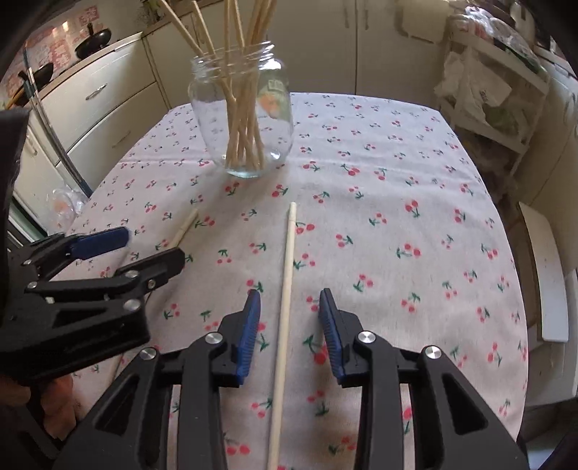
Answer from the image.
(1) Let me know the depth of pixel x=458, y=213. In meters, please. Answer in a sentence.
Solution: From where the picture was taken, pixel x=458, y=213 is about 0.152 m away.
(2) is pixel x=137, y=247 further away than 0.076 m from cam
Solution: Yes.
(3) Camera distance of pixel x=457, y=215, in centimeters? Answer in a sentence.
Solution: In camera coordinates, pixel x=457, y=215 has a depth of 15.1 cm.
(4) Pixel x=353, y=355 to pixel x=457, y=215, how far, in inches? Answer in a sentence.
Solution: The distance from pixel x=353, y=355 to pixel x=457, y=215 is 6.2 in.
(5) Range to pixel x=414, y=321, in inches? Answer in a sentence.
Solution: The range from the camera to pixel x=414, y=321 is 4.4 in.
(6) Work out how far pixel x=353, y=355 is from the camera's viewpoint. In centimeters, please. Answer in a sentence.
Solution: Pixel x=353, y=355 sits 7.2 cm from the camera.
